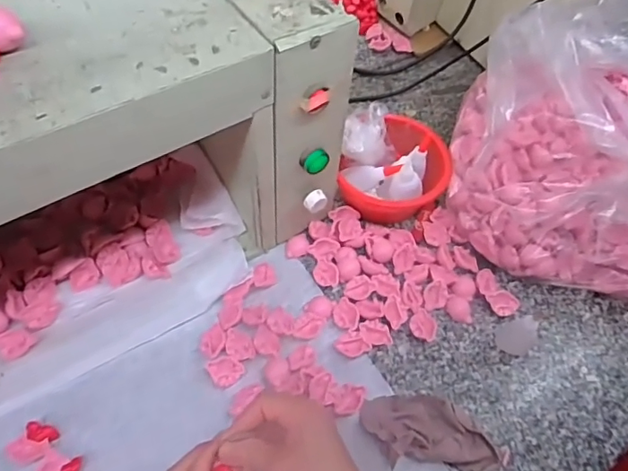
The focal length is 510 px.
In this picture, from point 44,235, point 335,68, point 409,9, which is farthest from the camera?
point 409,9

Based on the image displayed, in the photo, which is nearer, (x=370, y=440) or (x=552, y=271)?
(x=370, y=440)

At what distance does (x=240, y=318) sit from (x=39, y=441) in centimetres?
21.4

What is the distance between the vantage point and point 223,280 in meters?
0.579

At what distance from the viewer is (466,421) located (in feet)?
1.672

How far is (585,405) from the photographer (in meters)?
0.537

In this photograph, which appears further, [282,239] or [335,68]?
[282,239]

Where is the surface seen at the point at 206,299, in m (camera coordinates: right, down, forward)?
(-0.120, 0.071, 0.570)

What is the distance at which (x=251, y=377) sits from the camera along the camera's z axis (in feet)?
1.727

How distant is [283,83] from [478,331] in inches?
13.93

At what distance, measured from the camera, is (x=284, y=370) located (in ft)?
1.712

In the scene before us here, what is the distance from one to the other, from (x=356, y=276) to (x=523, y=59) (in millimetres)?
322

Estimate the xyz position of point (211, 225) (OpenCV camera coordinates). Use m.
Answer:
(-0.119, -0.012, 0.586)

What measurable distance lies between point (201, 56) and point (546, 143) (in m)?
0.438

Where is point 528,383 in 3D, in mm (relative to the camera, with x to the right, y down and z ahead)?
(230, 158, 548)

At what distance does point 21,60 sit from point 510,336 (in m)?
0.535

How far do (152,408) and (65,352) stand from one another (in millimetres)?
109

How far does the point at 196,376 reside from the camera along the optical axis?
52.4cm

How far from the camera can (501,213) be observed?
0.597m

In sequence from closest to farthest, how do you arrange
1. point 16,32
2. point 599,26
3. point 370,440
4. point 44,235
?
point 16,32, point 370,440, point 44,235, point 599,26

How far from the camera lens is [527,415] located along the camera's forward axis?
0.528 meters

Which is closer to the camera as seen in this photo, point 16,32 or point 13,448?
point 16,32

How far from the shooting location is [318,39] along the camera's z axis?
398 millimetres
